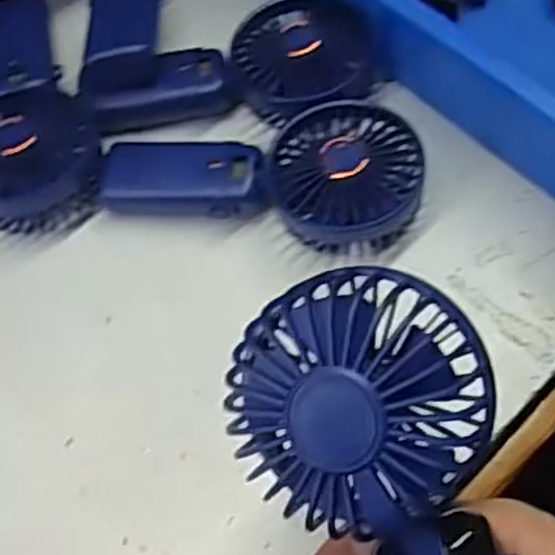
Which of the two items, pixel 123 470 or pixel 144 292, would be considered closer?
pixel 123 470

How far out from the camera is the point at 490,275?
43.1 cm

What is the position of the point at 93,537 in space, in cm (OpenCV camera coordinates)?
(-8.8, 12.5, 38.2)

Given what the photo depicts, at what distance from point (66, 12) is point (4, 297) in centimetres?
22.3

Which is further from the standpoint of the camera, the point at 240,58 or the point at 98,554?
the point at 240,58

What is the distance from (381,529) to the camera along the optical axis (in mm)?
239

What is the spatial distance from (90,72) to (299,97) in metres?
0.130

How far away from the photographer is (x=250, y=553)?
0.370 m

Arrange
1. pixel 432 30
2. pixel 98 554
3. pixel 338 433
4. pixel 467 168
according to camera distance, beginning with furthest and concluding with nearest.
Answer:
1. pixel 467 168
2. pixel 432 30
3. pixel 98 554
4. pixel 338 433

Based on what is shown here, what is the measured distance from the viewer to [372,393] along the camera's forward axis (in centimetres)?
23.3

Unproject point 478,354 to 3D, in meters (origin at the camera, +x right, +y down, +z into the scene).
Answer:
(0.065, 0.025, 0.250)

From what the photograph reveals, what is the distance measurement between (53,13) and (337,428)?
1.412 feet

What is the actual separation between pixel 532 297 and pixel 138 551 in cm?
24.3

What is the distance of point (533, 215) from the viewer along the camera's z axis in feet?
1.486

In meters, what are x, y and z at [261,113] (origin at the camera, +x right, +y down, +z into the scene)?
(-0.010, -0.101, 0.480)

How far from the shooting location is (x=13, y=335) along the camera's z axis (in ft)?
1.450

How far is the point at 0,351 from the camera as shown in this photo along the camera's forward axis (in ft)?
1.438

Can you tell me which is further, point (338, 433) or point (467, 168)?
point (467, 168)

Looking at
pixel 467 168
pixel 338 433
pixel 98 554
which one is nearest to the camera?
pixel 338 433

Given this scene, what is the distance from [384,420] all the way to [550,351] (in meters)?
0.209

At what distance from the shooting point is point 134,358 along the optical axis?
427mm

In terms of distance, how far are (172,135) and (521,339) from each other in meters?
0.247

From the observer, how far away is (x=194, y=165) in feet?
1.454
